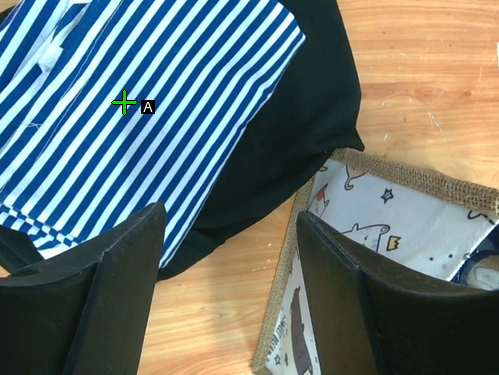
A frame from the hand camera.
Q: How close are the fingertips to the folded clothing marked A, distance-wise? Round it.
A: 4 inches
